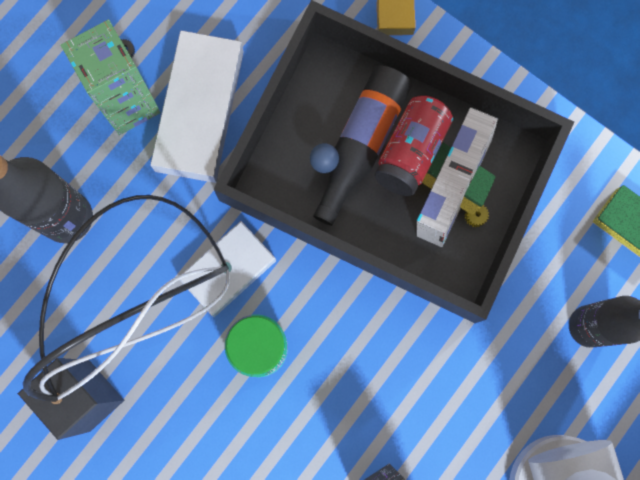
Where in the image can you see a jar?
(256, 346)

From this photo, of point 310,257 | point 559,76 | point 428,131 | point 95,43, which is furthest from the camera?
point 559,76

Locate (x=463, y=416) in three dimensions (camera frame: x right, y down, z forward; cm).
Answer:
(19.7, 24.2, 116.2)

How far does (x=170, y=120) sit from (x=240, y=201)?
16.3 cm

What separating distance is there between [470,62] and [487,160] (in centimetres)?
15.0

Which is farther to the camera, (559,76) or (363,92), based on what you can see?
(559,76)

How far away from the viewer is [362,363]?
1.170 m

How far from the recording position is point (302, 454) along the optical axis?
1149mm

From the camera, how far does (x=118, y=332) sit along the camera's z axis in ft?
3.840

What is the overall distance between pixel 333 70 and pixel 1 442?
2.280 ft

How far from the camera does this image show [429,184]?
1166mm

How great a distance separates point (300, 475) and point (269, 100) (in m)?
0.510

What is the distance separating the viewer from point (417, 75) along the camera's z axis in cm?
121.9

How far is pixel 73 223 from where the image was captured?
1.121 metres

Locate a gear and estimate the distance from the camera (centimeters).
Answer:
[479,219], 118.5 centimeters

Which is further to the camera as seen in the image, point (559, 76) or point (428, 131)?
point (559, 76)

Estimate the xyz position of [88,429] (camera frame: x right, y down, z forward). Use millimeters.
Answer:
(-305, 250, 1114)

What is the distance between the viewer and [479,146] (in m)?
1.125

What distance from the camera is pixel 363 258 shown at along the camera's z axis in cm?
111.8
